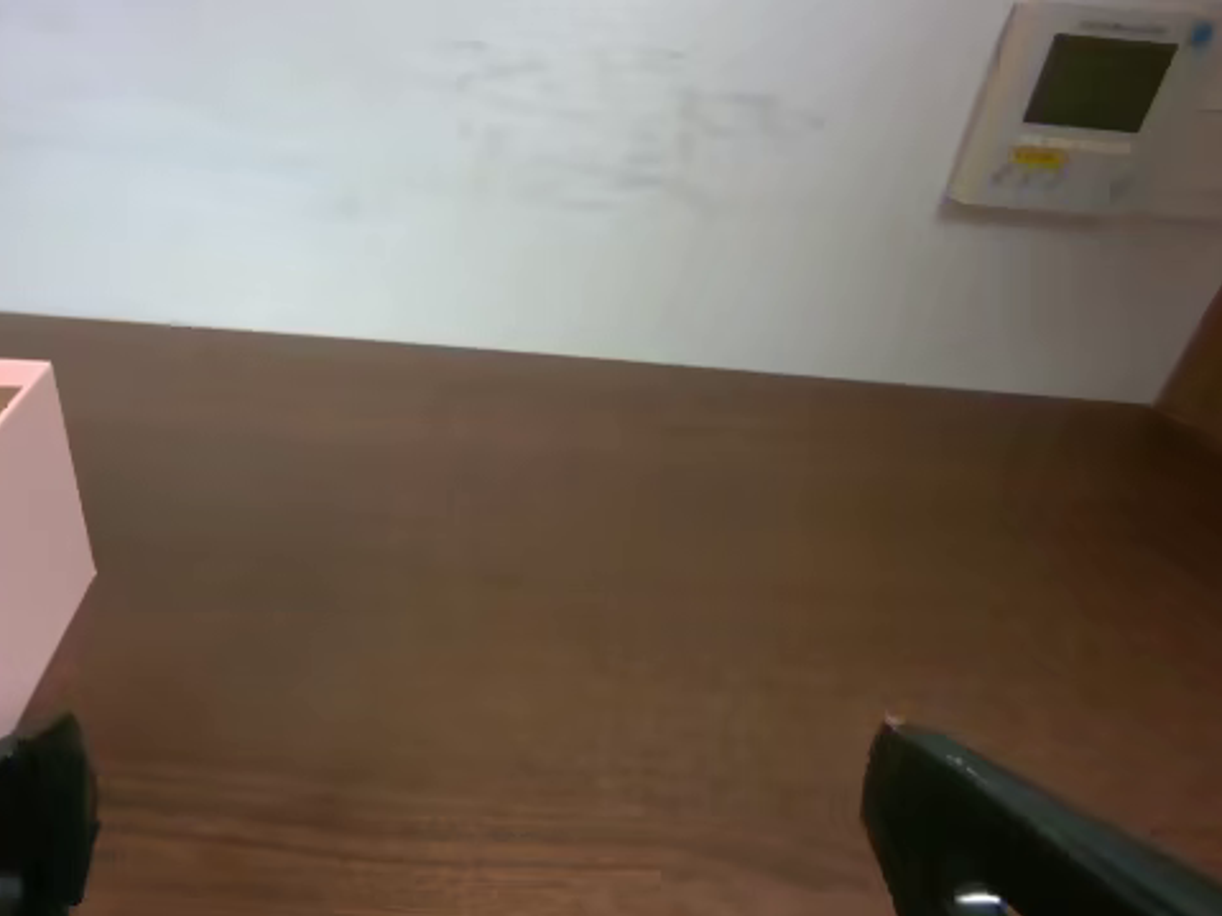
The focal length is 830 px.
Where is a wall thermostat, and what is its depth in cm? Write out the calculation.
Location: (1093, 103)
Endpoints: (980, 98), (1183, 116)
Size in the image = sqrt((1183 - 980)^2 + (116 - 98)^2) = 204 px
Real size ≈ 13.2 cm
Distance = focal length * real size / size in the image = 830 * 13.2 / 204 = 53.7 cm
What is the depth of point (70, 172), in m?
0.558
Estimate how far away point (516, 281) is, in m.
0.599
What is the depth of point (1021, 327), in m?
0.609
